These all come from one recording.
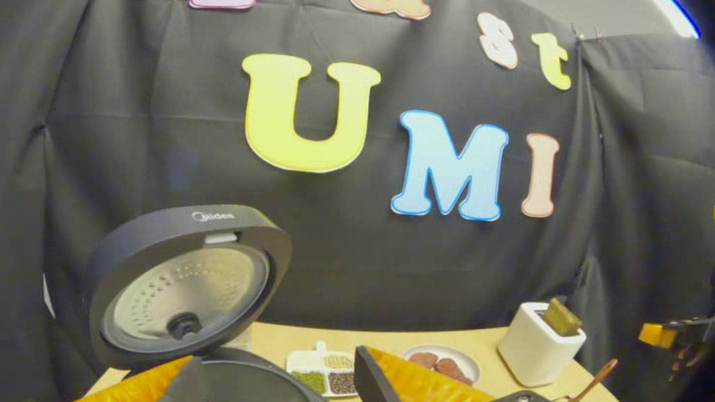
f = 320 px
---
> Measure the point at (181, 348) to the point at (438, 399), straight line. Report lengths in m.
0.362 m
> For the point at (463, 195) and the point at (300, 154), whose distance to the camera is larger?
the point at (463, 195)
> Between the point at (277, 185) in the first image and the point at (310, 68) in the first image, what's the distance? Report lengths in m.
0.364 m
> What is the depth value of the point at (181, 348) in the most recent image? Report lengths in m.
0.317 m
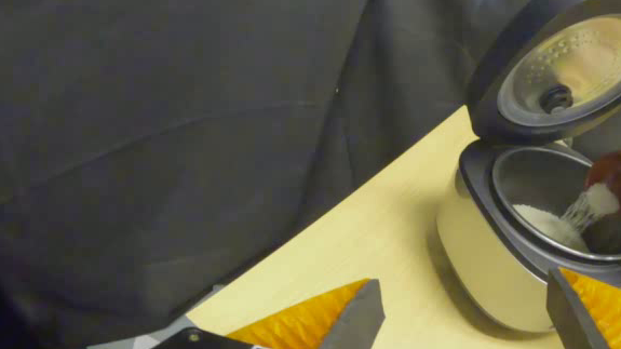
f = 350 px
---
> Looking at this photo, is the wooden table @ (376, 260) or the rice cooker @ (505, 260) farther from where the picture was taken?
the wooden table
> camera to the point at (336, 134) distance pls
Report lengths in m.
1.045 m
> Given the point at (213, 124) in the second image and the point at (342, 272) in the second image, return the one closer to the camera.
the point at (342, 272) in the second image
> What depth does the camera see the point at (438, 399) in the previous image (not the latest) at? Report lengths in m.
0.094 m
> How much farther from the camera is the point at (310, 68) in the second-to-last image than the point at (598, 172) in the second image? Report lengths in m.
0.459 m
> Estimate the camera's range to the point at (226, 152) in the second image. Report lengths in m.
0.803 m
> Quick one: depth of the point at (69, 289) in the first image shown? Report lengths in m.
0.571 m
